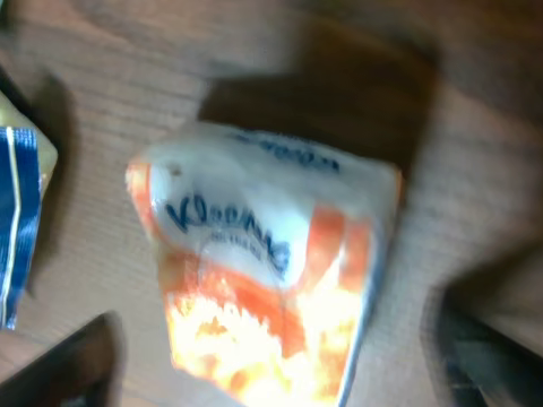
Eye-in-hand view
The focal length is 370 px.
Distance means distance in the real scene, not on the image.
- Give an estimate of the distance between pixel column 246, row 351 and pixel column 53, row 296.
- It comes to 13 centimetres.
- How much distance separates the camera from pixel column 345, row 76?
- Approximately 7 centimetres.
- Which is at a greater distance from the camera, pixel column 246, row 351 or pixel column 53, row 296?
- It would be pixel column 53, row 296.
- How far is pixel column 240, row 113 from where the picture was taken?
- Somewhere near 9 centimetres.
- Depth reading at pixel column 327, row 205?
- 7 centimetres or so.
